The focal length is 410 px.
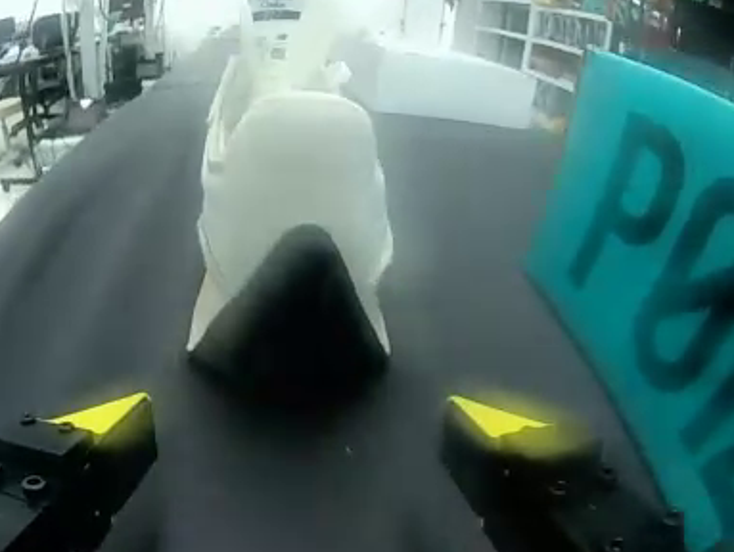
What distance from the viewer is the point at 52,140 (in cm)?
148.1

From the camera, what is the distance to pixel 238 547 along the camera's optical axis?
0.110 metres

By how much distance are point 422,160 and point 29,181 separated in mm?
2345

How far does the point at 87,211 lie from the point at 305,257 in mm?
233

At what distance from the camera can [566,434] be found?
78 mm

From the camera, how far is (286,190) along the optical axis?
12.0 centimetres

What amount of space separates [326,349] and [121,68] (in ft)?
12.753

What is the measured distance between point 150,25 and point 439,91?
3613 millimetres

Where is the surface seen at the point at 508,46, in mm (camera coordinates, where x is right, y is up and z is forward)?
(1895, 2801, 4283)

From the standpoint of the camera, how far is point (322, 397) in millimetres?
168

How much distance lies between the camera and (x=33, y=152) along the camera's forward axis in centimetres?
146.7

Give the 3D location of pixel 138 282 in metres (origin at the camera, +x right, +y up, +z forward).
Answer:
(-0.128, -0.005, 0.203)

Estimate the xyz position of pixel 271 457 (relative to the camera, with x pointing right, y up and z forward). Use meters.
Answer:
(-0.034, -0.070, 0.141)

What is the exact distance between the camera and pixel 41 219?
0.770 ft

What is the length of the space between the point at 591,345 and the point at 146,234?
0.938 ft

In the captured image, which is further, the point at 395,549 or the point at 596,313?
the point at 596,313

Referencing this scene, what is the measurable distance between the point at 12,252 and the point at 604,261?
37.4cm

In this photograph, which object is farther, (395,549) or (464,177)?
(464,177)

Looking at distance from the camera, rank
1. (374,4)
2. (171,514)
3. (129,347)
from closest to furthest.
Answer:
(171,514) < (129,347) < (374,4)

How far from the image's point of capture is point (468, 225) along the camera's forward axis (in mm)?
315

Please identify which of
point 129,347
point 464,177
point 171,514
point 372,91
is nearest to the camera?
point 171,514

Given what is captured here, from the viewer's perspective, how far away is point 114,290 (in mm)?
194

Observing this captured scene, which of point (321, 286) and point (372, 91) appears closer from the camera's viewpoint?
point (321, 286)
